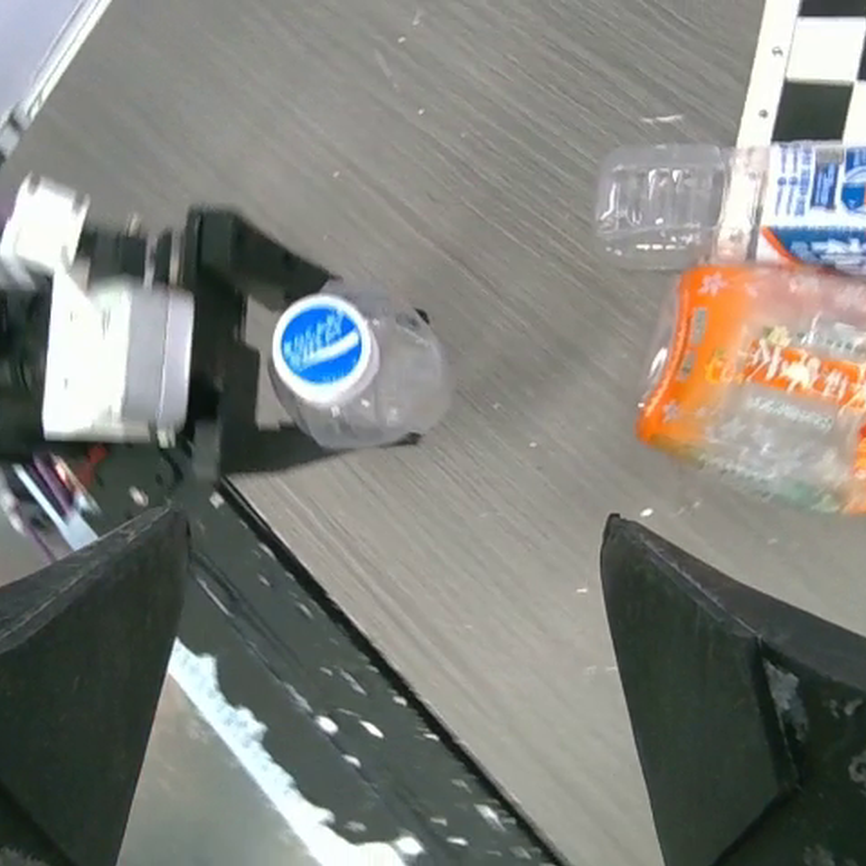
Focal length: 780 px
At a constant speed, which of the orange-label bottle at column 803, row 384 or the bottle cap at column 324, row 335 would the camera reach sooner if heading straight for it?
the bottle cap
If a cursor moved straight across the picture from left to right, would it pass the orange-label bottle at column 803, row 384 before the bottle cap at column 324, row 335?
no
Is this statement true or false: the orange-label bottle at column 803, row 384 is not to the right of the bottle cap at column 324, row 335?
false
